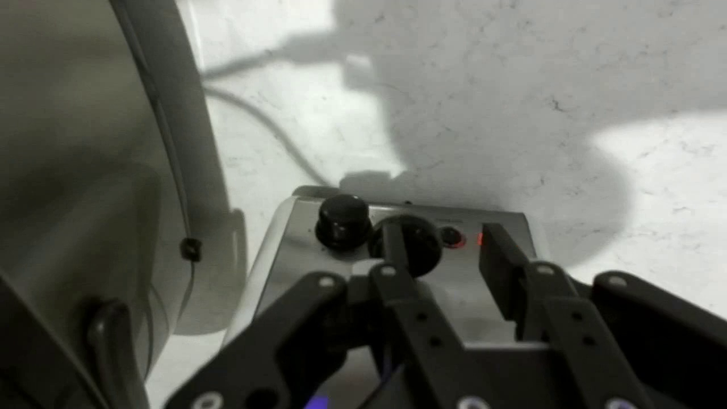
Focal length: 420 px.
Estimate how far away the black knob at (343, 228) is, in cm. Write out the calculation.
Real size ≈ 3.0 cm
Endpoints: (343, 193), (343, 252)
Apparent size = 252 - 193 = 59 px
Depth = focal length * real size / apparent size = 420 * 3.0 / 59 = 21.4 cm
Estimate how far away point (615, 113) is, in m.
0.211
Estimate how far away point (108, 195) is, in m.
0.164
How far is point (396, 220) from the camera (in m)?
0.202
